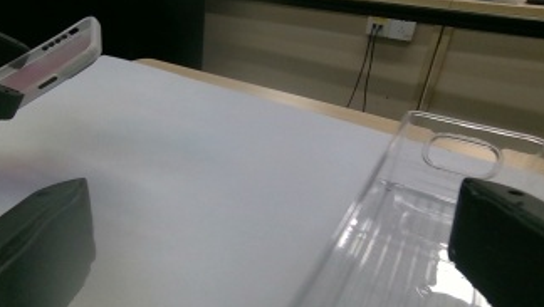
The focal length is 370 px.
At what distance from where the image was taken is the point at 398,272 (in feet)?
0.83

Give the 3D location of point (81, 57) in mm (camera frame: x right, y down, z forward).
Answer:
(-135, -68, 248)

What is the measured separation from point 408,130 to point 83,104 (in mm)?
390

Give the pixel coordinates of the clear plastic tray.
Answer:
(422,267)

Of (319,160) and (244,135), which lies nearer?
(319,160)

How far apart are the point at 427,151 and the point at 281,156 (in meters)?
0.14

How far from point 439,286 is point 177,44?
1378mm

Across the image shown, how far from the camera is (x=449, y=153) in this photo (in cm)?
41.9

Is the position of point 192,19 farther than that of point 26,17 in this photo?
Yes

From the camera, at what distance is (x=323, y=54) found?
1561 millimetres

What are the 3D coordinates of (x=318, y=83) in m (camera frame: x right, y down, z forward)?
(0.196, -0.305, 1.621)

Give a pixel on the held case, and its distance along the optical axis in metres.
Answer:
(17, 74), 0.287 metres

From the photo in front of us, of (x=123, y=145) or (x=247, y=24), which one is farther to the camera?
(x=247, y=24)

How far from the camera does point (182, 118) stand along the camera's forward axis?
443 mm

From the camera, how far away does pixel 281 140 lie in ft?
1.35

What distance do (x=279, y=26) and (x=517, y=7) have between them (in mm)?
827

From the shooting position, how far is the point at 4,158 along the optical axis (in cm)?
33.1

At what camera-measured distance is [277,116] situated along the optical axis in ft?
1.55

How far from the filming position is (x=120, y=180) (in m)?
0.32
